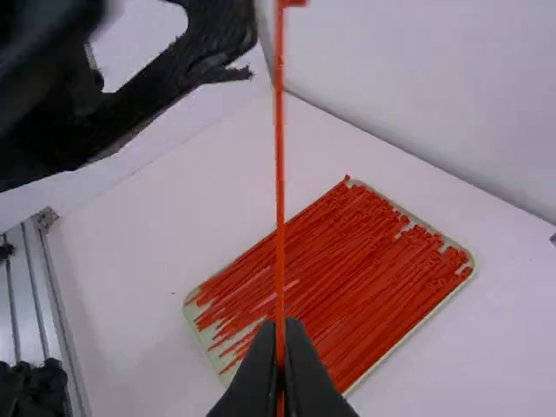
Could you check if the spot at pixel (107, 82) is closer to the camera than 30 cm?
Nope.
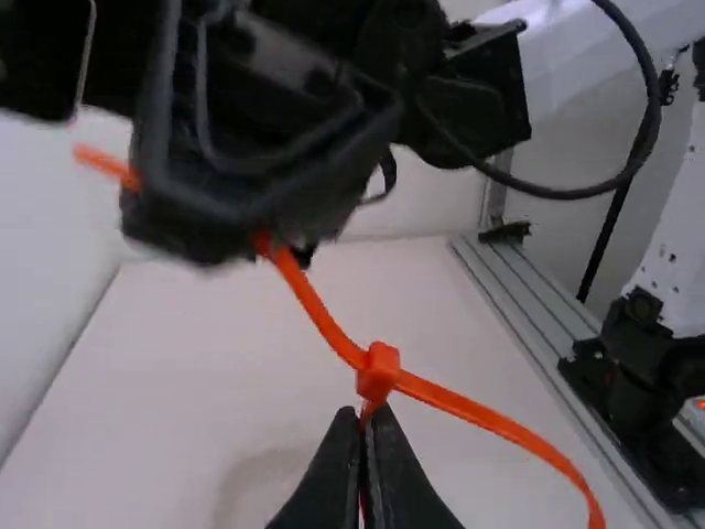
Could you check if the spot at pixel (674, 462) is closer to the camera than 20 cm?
Nope.
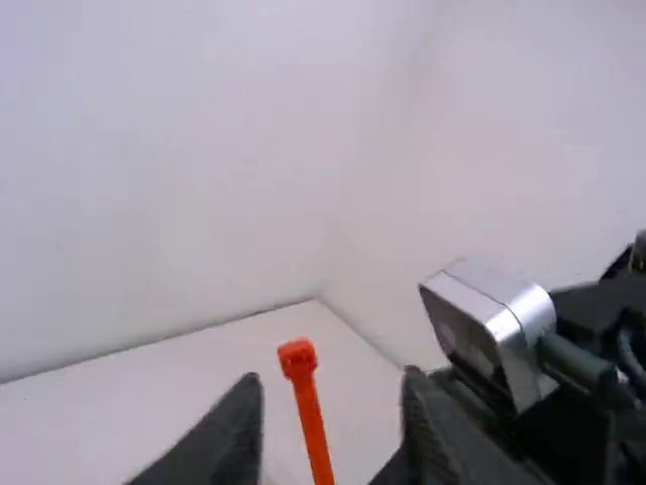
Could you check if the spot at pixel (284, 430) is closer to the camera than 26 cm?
Nope.
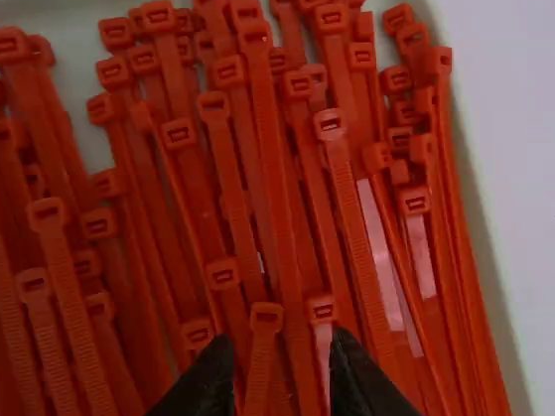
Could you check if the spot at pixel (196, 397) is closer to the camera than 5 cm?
Nope.
